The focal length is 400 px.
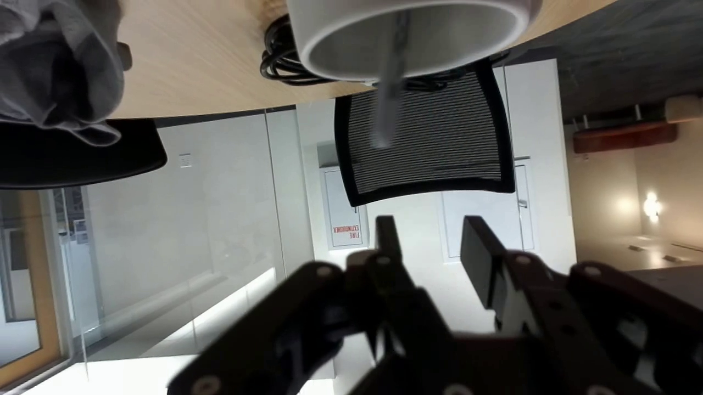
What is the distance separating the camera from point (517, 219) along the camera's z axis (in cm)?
351.6

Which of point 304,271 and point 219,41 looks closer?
point 304,271

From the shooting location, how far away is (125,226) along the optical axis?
4239 millimetres

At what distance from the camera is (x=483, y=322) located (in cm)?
357.4

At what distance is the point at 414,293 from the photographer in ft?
0.337

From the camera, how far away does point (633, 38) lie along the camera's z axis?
3.232m

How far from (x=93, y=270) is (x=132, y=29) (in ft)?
15.752

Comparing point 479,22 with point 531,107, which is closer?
point 479,22

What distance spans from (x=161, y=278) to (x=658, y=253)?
19.930 feet

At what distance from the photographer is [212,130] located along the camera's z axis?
162.76 inches

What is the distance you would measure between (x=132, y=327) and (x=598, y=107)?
6.310m

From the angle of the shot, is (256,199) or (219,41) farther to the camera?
(256,199)

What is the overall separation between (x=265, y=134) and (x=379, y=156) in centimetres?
310.6

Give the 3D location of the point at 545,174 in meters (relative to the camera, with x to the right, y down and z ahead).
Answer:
(1.650, -0.208, 3.502)

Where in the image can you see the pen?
(389, 102)

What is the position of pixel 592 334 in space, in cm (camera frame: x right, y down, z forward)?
(5.3, 3.0, 9.0)

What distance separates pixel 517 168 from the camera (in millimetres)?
3530

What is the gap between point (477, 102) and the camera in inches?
40.44
